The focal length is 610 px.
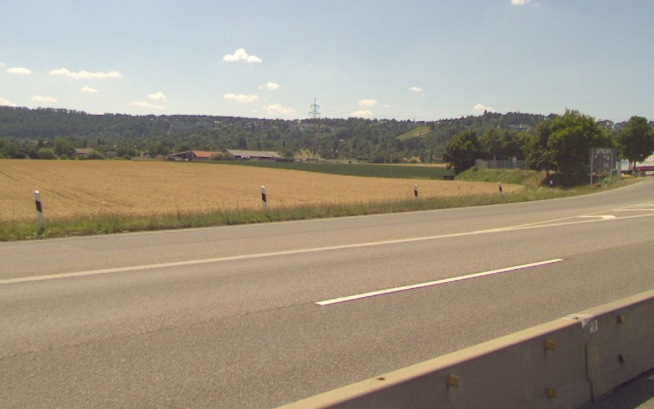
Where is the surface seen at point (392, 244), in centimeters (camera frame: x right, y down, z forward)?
(136, 79, 1287)

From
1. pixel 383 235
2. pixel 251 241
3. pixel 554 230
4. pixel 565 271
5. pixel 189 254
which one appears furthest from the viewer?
pixel 554 230

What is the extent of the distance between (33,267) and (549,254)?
8993 mm

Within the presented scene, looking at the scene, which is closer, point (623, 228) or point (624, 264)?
point (624, 264)

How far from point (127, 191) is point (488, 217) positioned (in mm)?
35887

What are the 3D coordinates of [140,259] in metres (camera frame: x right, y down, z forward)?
(-3.20, 0.89, 10.38)

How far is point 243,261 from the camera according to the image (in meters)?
10.4

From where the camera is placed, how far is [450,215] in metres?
21.4

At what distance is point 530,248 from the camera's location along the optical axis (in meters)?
12.6

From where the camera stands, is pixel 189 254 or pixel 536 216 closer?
pixel 189 254

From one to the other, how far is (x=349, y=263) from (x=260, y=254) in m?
1.82

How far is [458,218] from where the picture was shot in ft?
65.3

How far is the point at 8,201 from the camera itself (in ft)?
124

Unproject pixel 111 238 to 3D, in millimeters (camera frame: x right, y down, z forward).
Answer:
(-4771, 731, 13295)

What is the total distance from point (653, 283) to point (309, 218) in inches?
465

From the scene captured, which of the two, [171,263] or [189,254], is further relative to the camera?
[189,254]

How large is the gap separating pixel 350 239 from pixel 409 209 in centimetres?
1076

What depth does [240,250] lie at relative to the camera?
11.6 m

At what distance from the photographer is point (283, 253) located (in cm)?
1135

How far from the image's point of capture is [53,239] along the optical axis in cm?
1315

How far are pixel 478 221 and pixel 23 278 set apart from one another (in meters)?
13.9

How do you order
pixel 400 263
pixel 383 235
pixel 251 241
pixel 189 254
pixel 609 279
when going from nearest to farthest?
1. pixel 609 279
2. pixel 400 263
3. pixel 189 254
4. pixel 251 241
5. pixel 383 235

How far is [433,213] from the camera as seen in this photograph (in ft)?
73.1
